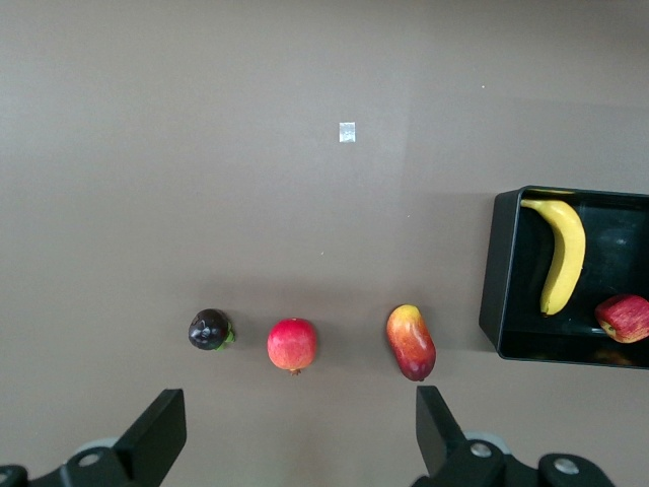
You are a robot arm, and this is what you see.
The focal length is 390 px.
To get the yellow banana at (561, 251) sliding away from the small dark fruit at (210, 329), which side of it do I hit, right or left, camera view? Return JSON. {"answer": "left"}
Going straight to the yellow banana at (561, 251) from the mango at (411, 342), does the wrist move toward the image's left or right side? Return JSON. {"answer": "right"}
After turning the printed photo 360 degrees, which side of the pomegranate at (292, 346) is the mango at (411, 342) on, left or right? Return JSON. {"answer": "right"}
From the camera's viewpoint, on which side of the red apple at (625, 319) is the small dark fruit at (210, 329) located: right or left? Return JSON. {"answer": "left"}
